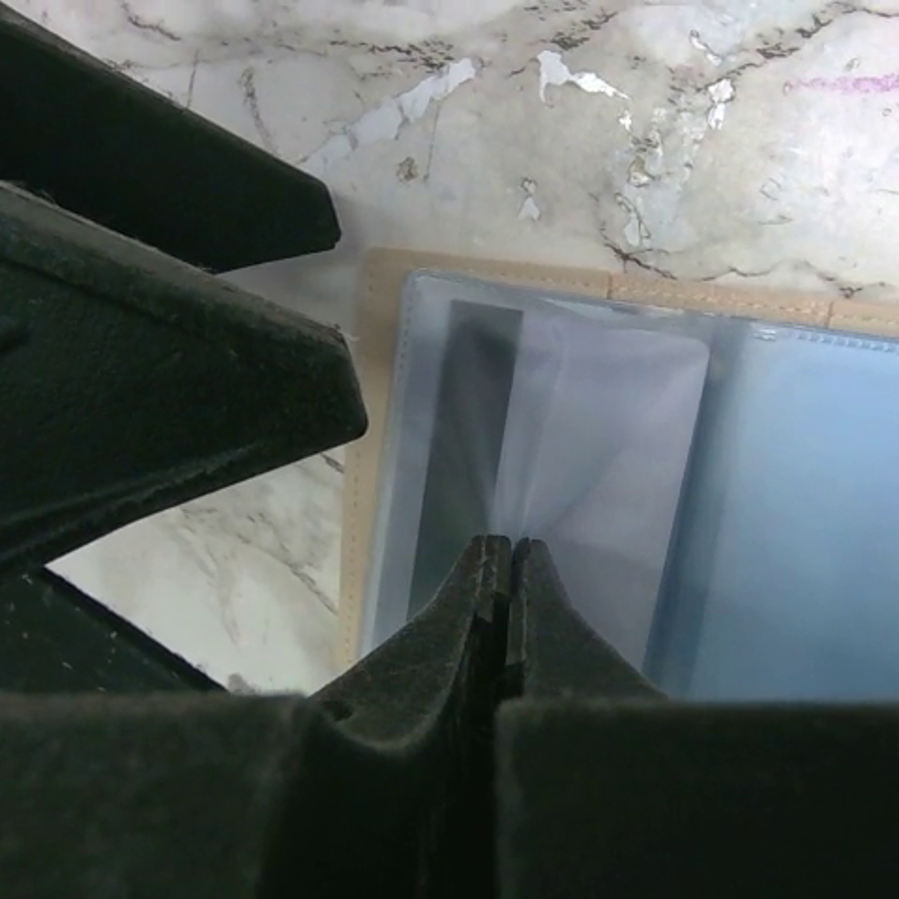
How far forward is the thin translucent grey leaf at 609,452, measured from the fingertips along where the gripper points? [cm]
1.8 centimetres
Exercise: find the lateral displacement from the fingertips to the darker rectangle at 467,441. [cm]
1.0 centimetres left
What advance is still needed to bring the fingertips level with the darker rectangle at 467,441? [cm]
2.5 centimetres
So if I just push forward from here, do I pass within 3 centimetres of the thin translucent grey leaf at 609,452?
Yes
